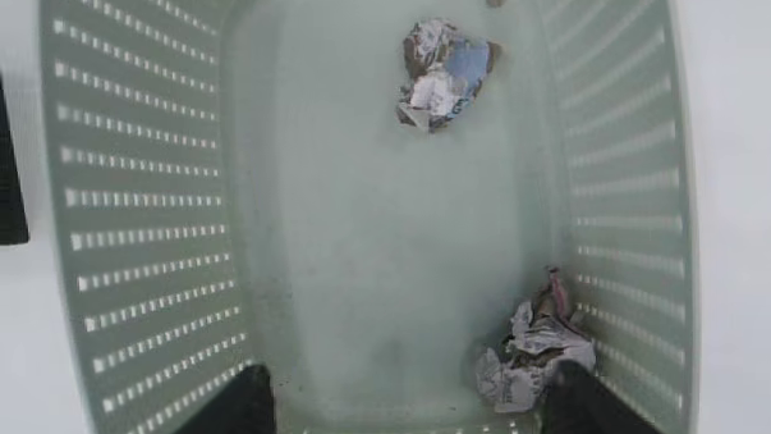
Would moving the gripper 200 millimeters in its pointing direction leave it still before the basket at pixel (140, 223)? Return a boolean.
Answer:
False
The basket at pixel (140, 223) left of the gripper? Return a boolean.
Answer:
True
